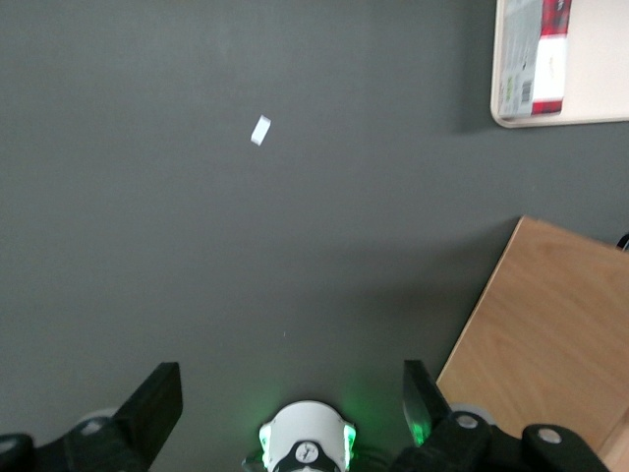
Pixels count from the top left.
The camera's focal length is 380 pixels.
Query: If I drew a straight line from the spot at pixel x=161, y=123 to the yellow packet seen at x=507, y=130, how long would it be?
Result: I'd need a view that shows the yellow packet, and this one doesn't.
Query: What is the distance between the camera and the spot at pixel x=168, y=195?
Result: 24.3 inches
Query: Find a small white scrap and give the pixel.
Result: x=260, y=130
